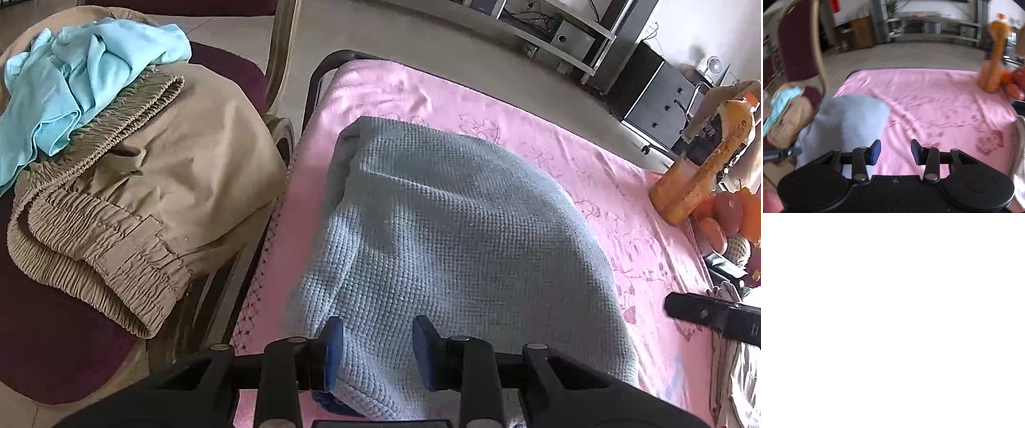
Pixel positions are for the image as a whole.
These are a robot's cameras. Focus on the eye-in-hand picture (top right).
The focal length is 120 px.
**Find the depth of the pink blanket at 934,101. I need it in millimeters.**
357 mm

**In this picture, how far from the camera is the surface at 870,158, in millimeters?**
92 mm

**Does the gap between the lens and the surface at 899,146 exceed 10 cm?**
yes

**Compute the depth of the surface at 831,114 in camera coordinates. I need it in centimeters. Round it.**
26 cm

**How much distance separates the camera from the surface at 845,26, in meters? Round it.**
1.72 m

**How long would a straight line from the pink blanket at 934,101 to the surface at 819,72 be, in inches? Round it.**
19 in

